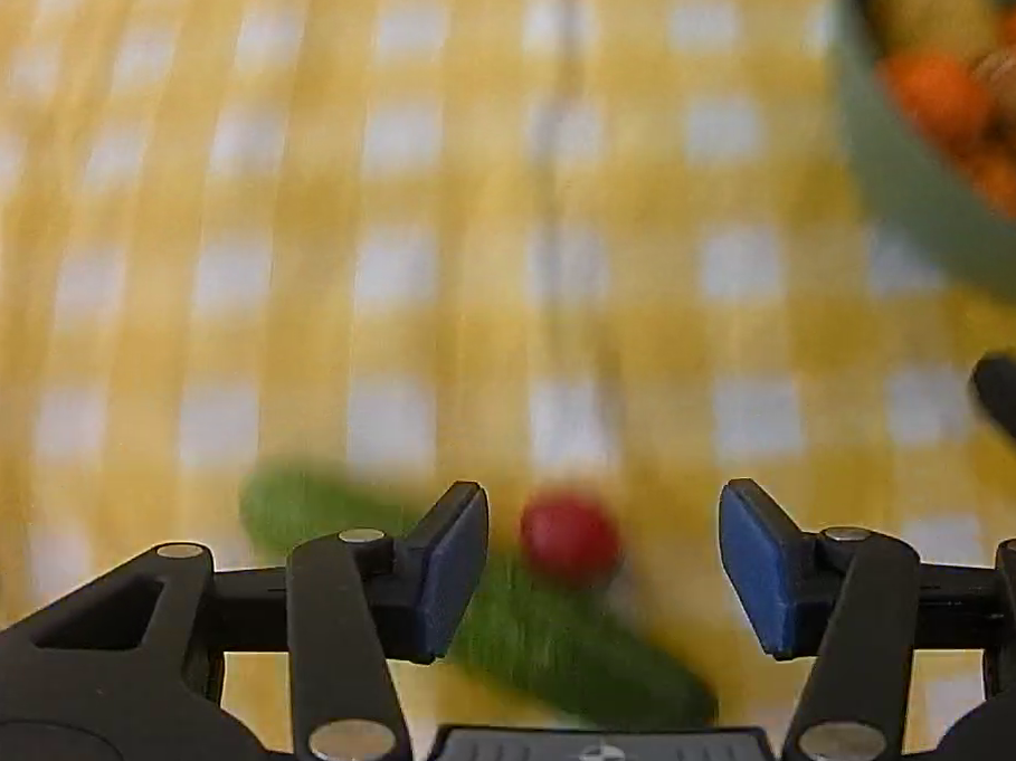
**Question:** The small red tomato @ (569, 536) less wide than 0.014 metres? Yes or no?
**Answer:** no

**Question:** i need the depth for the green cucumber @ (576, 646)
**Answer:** 0.21 metres

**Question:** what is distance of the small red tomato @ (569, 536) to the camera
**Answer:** 0.24 metres

